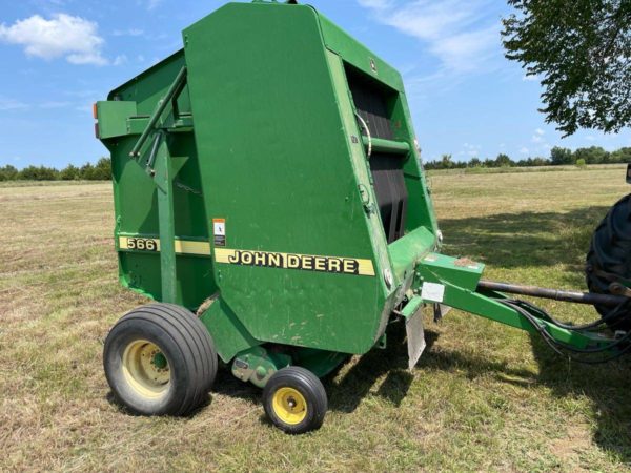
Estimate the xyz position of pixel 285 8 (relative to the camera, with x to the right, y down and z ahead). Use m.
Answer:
(-0.16, -1.24, 2.70)

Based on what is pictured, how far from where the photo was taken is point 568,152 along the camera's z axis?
79.6 metres

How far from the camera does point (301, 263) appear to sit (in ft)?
9.33

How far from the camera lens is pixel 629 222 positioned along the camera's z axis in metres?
3.25

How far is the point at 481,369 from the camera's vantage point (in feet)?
12.1

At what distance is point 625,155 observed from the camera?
69250 mm

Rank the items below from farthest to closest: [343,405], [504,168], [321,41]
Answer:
[504,168]
[343,405]
[321,41]

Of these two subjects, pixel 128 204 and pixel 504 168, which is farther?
pixel 504 168

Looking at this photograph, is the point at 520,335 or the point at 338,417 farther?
the point at 520,335

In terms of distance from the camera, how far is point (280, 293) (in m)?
2.92

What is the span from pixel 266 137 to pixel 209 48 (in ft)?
2.08

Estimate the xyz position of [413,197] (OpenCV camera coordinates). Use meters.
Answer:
(0.86, -0.35, 4.33)

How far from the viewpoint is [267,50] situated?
277cm

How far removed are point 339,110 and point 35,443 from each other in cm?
258

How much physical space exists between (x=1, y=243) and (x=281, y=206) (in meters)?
10.4

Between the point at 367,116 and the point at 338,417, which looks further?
the point at 367,116

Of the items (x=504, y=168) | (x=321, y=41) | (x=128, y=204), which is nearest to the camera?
(x=321, y=41)

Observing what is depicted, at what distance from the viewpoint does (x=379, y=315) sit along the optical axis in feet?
8.89

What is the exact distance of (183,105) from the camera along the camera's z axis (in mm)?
3277

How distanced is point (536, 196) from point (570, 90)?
1269 centimetres

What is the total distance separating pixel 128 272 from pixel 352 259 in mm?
2060

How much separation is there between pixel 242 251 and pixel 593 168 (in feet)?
196

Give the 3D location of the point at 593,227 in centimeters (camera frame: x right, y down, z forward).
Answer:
(567, -18, 1009)
